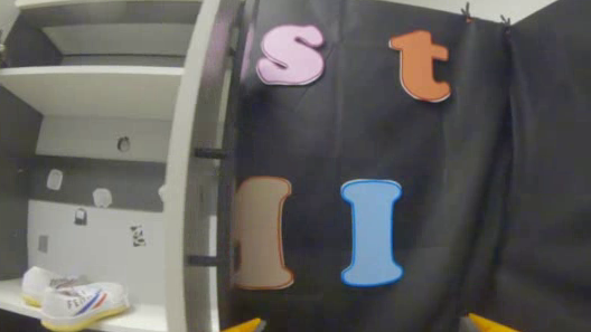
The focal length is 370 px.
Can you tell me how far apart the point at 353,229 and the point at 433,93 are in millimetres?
510

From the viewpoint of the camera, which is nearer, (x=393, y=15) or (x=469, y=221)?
(x=469, y=221)

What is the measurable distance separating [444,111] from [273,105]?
1.642 ft

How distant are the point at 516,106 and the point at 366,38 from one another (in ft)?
1.741

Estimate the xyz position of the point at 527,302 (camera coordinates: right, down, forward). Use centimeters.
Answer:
(61.8, 43.0, 76.0)

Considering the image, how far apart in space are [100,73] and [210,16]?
368 mm

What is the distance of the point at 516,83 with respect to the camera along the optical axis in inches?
37.56

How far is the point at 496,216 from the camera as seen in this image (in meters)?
0.918

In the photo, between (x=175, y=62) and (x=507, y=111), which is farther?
(x=507, y=111)

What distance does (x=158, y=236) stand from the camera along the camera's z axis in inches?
29.78

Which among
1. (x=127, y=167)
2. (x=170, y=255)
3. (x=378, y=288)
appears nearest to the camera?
(x=170, y=255)

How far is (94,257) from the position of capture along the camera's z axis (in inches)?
28.29

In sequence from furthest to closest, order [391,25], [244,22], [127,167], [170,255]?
[391,25] → [127,167] → [244,22] → [170,255]

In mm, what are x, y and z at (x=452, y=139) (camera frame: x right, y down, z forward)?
(450, -91, 957)

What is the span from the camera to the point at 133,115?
776mm

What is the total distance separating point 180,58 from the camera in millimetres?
819

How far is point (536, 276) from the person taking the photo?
753mm

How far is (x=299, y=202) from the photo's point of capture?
91.4 centimetres

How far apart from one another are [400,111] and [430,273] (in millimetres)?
525

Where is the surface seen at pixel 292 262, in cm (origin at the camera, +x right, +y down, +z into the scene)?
(-1.3, 27.8, 88.9)

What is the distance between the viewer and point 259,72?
97.0 cm

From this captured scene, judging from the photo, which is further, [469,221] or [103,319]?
[469,221]

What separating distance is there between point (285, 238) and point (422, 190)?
399 millimetres
